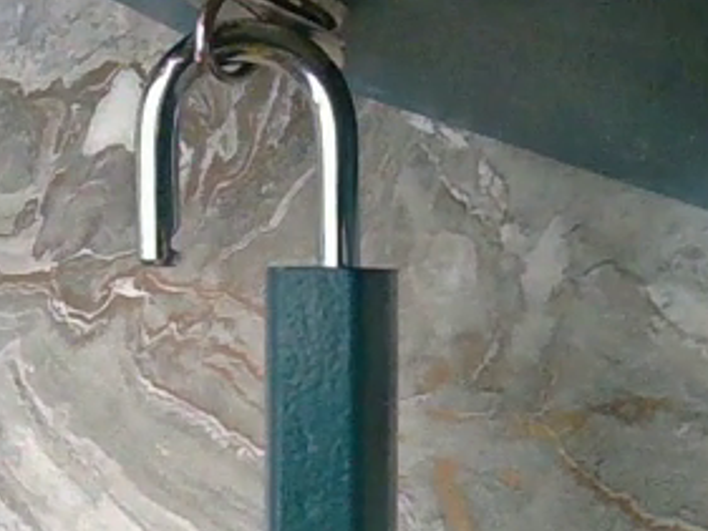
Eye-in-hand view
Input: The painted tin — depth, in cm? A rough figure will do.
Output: I can't answer that: there isn't a painted tin in the photo.
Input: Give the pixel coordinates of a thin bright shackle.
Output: (338, 154)
